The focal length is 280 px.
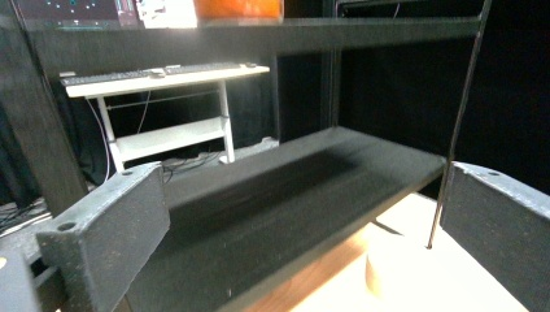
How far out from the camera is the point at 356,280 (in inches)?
14.81

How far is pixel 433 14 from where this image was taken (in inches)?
43.22

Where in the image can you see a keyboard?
(206,68)

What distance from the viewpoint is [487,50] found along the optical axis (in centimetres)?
97.2

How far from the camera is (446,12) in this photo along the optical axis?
3.480 feet

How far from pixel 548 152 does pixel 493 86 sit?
0.879 ft

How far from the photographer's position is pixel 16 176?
1674 mm

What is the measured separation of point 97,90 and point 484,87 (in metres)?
1.61

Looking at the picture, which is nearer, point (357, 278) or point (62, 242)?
point (62, 242)

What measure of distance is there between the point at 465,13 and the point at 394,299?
1.10 meters

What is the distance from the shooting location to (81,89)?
4.267 ft

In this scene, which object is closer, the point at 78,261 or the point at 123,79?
the point at 78,261

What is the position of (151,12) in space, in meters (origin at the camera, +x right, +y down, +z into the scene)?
(-0.736, -0.853, 1.659)

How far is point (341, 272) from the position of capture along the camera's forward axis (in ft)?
1.27

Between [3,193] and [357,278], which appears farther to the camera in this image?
[3,193]

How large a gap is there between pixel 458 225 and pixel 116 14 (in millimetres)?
1888

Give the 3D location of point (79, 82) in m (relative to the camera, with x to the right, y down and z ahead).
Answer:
(-0.987, -0.372, 1.412)

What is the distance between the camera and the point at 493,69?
96.5 cm
